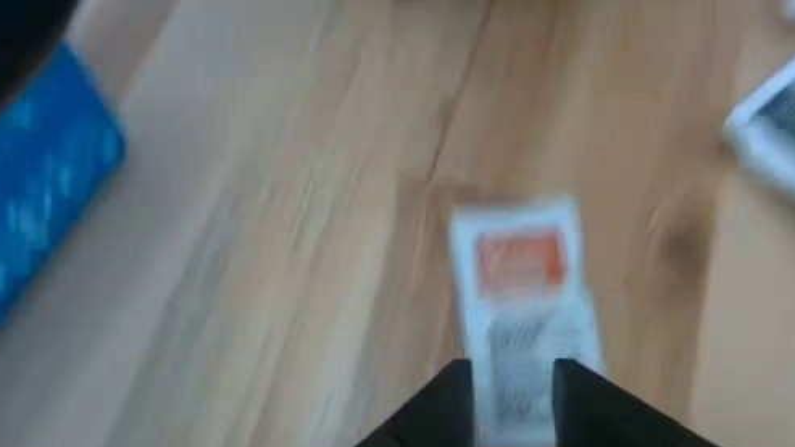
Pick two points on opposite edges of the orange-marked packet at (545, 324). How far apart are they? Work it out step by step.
Actual size ≈ 3.3 cm
Opposite edges: (461, 336), (596, 318)
Size in the image = √((596 - 461)² + (336 - 318)²) = 136 px
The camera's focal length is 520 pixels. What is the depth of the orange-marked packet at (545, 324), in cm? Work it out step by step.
Distance = focal length · actual size / size in the image = 520 · 3.3 / 136 = 12.6 cm
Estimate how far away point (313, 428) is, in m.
0.12
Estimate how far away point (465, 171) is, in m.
0.14
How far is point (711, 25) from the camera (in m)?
0.15
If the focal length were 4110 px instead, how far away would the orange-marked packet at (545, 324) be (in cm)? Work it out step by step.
Distance = focal length · actual size / size in the image = 4110 · 3.3 / 136 = 99.7 cm
